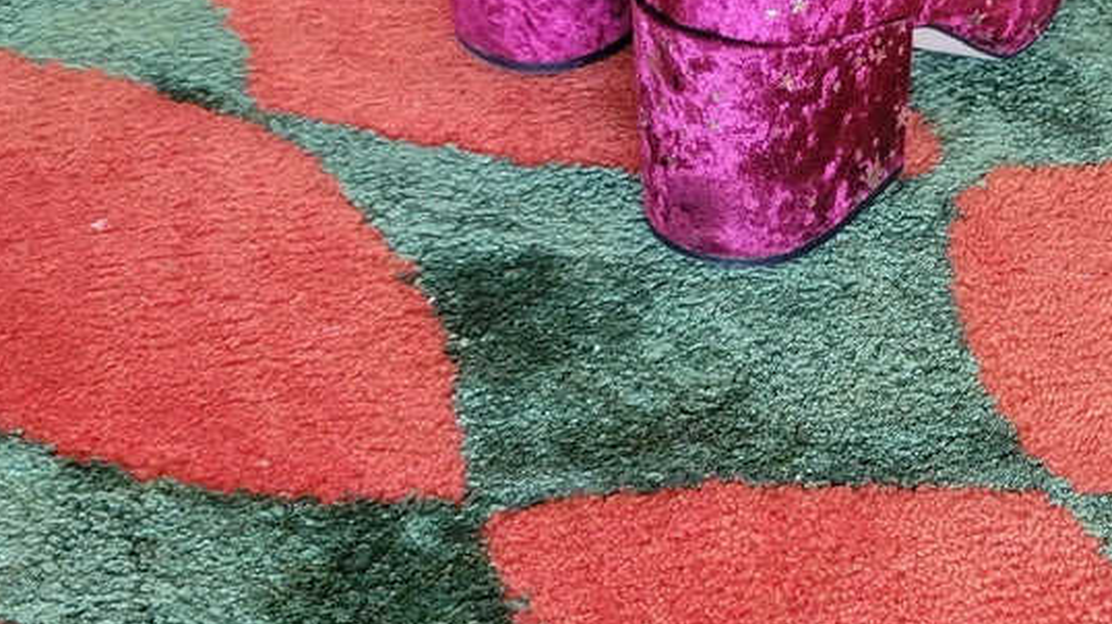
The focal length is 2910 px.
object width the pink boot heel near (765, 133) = 6 centimetres.
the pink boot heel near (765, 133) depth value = 68 centimetres.
